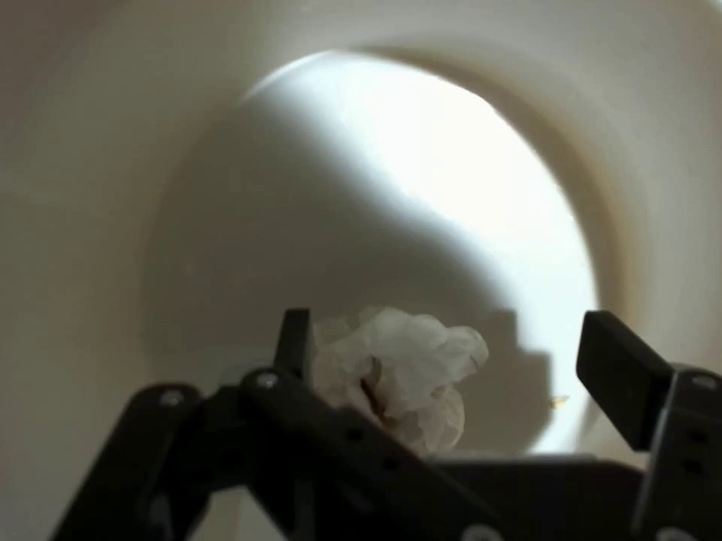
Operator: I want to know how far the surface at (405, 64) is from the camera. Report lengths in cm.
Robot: around 19.4 centimeters
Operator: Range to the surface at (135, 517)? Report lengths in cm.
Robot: around 7.9 centimeters
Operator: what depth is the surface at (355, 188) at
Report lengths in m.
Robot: around 0.199 meters
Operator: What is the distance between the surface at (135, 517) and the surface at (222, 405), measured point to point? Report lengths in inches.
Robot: around 1.4 inches
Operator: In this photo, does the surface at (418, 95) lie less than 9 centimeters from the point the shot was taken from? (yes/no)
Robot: no
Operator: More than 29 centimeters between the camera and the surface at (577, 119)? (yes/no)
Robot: no
